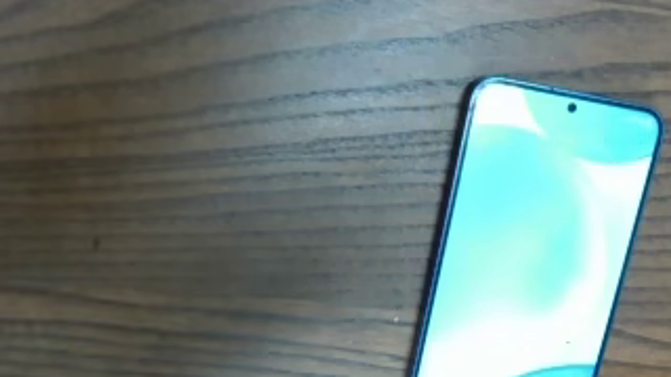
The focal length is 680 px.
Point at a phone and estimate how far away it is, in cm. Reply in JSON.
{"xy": [556, 149], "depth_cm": 24.7}
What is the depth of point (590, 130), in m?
0.246
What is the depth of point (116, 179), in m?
0.238
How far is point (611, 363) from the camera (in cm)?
28.2
